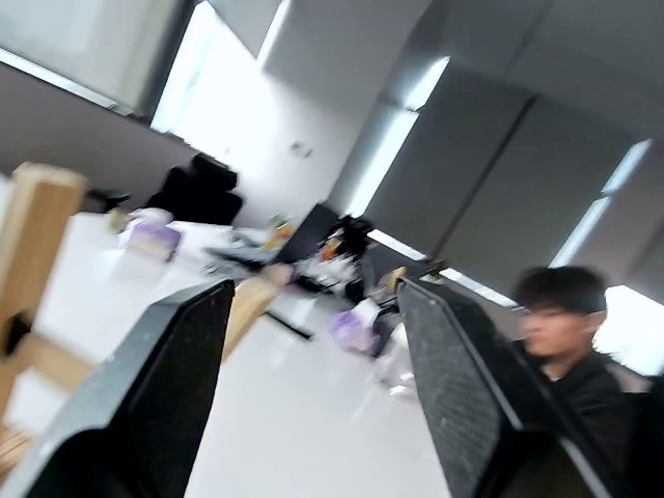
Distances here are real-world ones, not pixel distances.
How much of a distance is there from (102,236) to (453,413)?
750 mm

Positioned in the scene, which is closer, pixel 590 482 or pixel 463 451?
pixel 590 482

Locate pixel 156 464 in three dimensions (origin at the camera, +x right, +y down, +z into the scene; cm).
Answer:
(-3.3, 3.8, 6.1)

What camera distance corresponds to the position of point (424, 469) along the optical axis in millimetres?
450

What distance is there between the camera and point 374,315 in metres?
0.763

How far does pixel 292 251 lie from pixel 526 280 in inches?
24.87

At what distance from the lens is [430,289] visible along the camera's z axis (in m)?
0.082

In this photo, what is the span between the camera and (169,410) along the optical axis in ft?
0.209

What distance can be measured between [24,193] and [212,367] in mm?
191

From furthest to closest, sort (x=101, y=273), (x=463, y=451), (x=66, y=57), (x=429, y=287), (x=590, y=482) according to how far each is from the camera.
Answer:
(x=66, y=57) > (x=101, y=273) > (x=429, y=287) > (x=463, y=451) > (x=590, y=482)

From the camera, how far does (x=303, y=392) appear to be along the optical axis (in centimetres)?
47.9

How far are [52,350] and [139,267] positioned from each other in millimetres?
431

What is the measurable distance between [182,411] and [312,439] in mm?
384

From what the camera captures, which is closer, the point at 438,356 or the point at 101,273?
the point at 438,356

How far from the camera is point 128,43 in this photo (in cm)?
145.8

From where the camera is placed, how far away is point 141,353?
61 millimetres

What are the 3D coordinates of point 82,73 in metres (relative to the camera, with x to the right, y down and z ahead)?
(-1.065, -0.848, 1.365)

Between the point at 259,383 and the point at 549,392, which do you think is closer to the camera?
the point at 549,392

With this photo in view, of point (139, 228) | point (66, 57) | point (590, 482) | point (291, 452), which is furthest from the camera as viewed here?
point (66, 57)

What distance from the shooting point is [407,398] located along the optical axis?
24.39 inches

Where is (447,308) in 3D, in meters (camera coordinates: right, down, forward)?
(0.028, 0.010, 0.072)

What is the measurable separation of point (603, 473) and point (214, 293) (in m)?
0.086

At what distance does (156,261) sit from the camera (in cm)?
64.3
